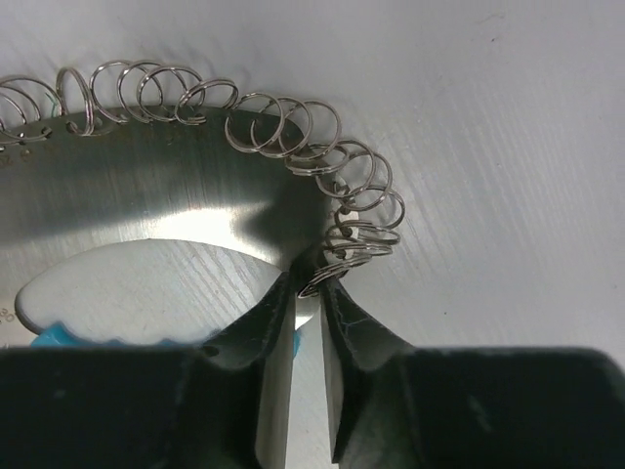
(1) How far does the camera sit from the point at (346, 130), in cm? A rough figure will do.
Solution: about 14 centimetres
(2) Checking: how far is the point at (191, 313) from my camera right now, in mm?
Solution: about 159 millimetres
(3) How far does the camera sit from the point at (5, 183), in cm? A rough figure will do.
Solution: about 14 centimetres
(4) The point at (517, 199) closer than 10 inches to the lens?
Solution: yes
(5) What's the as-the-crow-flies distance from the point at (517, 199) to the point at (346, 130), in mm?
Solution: about 71 millimetres
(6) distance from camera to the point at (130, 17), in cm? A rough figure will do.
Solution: about 13 centimetres
